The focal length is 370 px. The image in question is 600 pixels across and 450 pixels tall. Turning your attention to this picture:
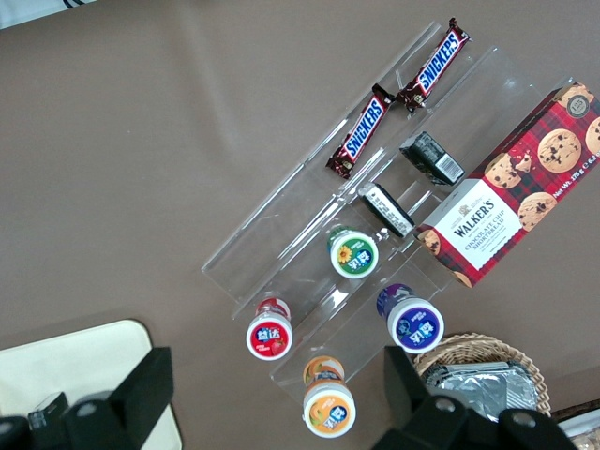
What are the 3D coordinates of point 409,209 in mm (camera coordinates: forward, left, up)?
(572, -159, 20)

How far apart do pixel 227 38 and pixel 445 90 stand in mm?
332

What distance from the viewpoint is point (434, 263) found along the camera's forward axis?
0.56 metres

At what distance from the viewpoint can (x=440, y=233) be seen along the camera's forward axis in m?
0.41

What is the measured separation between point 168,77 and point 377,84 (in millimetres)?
307

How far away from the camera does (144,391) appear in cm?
11.5

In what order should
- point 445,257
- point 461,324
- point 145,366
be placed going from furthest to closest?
point 461,324
point 445,257
point 145,366

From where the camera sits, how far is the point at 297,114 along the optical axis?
0.56 metres

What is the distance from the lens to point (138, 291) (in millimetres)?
583

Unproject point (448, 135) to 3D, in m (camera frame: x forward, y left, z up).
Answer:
(0.569, -0.218, 0.132)

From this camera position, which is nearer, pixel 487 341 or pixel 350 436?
pixel 487 341

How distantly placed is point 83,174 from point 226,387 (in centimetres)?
39.7

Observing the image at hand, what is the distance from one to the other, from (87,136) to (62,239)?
0.16 meters

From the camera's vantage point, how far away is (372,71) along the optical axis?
561 millimetres

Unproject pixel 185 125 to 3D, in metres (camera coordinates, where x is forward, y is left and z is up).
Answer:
(0.561, 0.181, 0.146)

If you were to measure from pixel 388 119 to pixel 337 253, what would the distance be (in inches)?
10.14

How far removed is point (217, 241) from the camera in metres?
0.58

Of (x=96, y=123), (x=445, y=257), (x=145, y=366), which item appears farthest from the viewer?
(x=96, y=123)

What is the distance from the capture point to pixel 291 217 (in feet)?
1.89

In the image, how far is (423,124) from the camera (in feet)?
1.85

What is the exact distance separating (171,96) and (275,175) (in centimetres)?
19.3

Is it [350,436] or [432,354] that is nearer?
[432,354]
